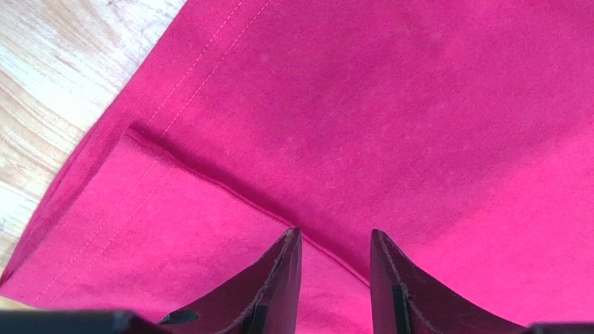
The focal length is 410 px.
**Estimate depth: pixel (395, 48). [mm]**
169

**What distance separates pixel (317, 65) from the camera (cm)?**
17.0

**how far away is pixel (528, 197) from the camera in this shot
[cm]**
21.0

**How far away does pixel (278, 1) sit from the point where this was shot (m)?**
0.157

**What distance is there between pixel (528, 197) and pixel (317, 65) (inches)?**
5.4

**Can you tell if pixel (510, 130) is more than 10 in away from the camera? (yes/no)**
no

